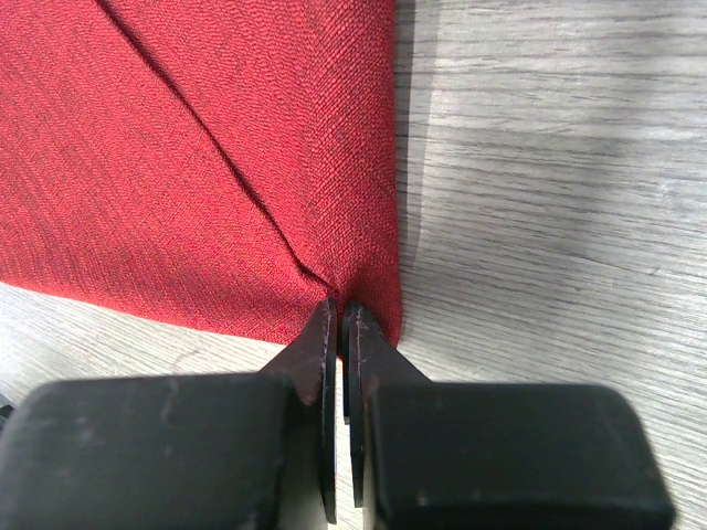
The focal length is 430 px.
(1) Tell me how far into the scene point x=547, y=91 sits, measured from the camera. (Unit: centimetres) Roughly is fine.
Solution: about 10 centimetres
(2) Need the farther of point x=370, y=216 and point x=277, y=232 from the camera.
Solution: point x=277, y=232
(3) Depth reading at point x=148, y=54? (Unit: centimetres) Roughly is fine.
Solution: about 15 centimetres
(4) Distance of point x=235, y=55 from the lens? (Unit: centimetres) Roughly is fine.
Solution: about 14 centimetres
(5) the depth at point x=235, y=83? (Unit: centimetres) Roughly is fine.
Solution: about 14 centimetres
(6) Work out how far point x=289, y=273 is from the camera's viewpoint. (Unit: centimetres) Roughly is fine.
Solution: about 15 centimetres
